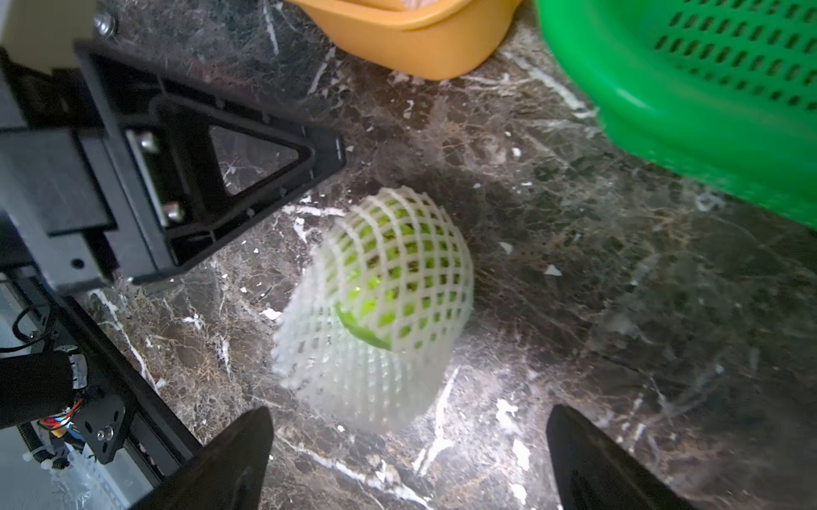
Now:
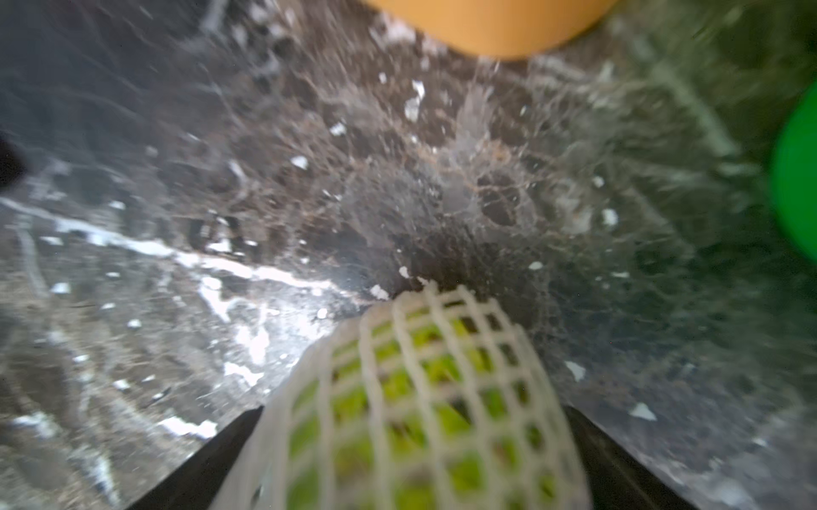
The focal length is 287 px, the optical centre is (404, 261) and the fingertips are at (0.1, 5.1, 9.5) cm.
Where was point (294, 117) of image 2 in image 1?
[348, 126]
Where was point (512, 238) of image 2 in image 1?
[463, 172]
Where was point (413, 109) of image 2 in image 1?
[408, 113]
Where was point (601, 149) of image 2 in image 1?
[507, 116]
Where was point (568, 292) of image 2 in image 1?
[497, 198]
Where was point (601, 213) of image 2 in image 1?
[511, 150]
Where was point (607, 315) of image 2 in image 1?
[522, 209]
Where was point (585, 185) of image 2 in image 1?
[500, 136]
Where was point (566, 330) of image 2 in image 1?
[498, 222]
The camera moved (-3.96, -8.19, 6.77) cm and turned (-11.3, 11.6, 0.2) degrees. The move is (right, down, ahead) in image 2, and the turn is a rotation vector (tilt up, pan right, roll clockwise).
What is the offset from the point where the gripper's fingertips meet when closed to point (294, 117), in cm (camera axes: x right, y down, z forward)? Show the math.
Match in image 1: (348, 126)
Lens distortion: small, but non-square pixels can throw off triangulation
Depth ≈ 11.5 cm
Right of the camera ≈ -4.4 cm
Down from the camera ≈ -5.4 cm
Offset = (right, down, depth) - fingertips = (-4.4, -5.4, 11.5) - (0.1, 5.1, 9.5) = (-4.5, -10.5, 2.0) cm
Between the fingers? no
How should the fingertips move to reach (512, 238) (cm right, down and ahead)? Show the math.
Match in image 1: (463, 172)
Lens distortion: small
Corrected for the turn = (463, 172) rotated by (11.3, -11.6, -0.2) degrees = (406, 108)
Shift in y = 108 - 238 = -130 px
Pixels from centre = 108 - 261 = -153 px
Depth = (focal length * move down - pixels from centre * move ahead) / shift = (287 * (-8.19) - (-153) * 6.77) / (-130) = (-2350.53 - (-1035.81)) / (-130) = -1314.72 / (-130) = 10.1 cm
Right of the camera = (x - centre x) * depth / focal length = (512 - 404) * 10.1 / 287 = 3.8 cm
Down from the camera = (y - centre y) * depth / focal length = (238 - 261) * 10.1 / 287 = -0.8 cm
Offset = (right, down, depth) - fingertips = (3.8, -0.8, 10.1) - (0.1, 5.1, 9.5) = (3.7, -5.9, 0.6) cm
Between the fingers? no
